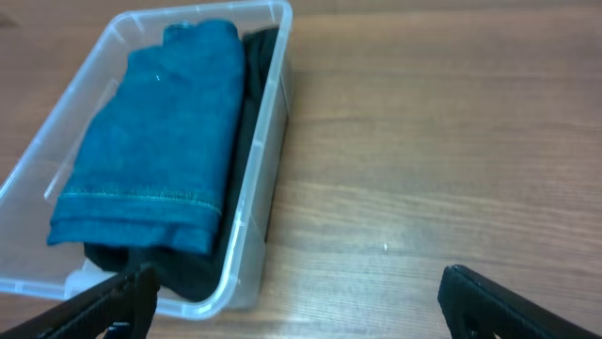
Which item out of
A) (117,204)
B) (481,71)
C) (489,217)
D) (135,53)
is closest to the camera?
(117,204)

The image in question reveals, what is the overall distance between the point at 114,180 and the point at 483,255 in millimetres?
403

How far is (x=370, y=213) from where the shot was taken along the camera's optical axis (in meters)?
0.378

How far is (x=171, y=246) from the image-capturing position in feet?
0.951

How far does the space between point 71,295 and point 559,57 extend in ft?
2.200

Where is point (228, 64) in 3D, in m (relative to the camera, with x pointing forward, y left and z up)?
(0.382, 0.088, 0.130)

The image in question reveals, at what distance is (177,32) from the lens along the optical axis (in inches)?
16.26

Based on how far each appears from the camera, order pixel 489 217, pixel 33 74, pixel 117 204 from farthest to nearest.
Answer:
pixel 33 74 → pixel 489 217 → pixel 117 204

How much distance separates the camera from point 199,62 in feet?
1.258

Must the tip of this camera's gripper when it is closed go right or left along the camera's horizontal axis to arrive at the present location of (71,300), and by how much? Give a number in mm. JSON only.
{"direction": "left", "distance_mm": 50}

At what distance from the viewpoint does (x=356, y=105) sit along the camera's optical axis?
1.536ft

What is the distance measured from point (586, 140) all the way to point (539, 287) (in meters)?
0.207

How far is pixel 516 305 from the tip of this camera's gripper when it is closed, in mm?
56

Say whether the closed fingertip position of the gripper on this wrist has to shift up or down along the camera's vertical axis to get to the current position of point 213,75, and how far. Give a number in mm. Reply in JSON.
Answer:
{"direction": "up", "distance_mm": 148}

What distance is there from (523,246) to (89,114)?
553 mm

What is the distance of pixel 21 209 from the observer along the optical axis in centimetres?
32.8

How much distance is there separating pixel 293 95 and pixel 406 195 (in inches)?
9.48

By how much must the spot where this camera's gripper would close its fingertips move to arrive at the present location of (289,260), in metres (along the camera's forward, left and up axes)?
(0.270, 0.011, -0.075)

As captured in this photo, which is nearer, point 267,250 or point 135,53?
point 267,250

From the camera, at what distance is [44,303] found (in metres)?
0.388

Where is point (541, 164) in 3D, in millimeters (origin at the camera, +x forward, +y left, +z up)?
(373, -300, 5)

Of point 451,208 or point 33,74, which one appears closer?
point 451,208

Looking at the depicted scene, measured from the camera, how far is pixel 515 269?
320 millimetres

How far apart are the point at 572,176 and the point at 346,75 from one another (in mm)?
328

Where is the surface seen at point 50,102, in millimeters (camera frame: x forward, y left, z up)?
(599, 492, 131)

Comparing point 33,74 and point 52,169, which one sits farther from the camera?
point 33,74

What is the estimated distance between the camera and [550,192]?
0.354m
